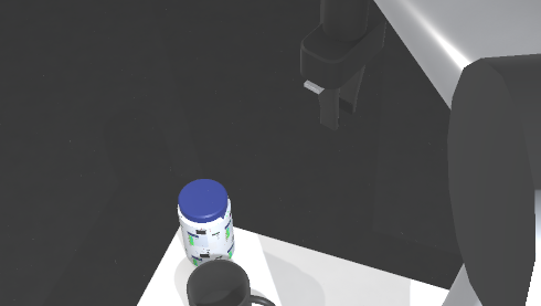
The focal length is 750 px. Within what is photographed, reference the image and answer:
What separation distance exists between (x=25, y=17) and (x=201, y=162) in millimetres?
1000

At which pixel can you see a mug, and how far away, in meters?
[222, 296], 1.024 meters

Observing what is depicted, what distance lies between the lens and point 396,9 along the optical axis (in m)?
0.41

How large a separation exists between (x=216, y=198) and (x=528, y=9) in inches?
28.21

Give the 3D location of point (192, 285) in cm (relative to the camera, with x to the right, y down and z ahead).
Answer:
(-10.2, 17.3, 97.5)

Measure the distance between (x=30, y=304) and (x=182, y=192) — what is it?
1084 mm

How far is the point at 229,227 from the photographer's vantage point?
3.323ft

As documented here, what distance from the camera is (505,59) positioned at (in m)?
0.23

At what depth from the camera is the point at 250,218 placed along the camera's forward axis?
6.770 feet

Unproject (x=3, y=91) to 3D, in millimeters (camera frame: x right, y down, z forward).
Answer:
(-884, -204, 2428)

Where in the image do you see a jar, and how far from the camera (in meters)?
(205,221), 0.974 meters

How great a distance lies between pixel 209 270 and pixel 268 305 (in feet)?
0.31

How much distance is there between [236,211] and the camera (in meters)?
2.08

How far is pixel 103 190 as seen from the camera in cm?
213.9

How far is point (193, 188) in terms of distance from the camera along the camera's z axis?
99.9cm

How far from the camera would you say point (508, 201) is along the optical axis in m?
0.22
